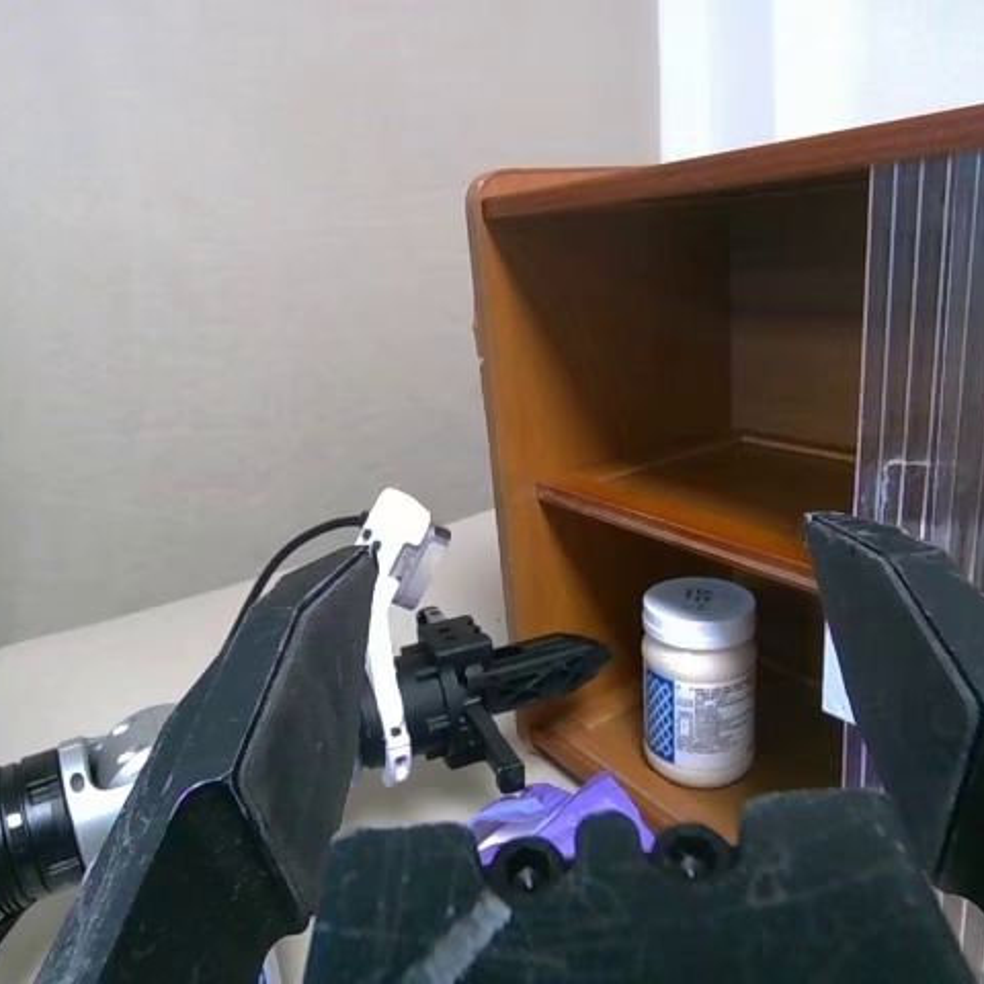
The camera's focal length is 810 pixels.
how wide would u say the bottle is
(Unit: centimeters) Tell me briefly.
roughly 5.2 cm
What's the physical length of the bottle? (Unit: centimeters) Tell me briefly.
close to 10.2 cm
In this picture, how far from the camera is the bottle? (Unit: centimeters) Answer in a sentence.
I'd say 37.9 cm.
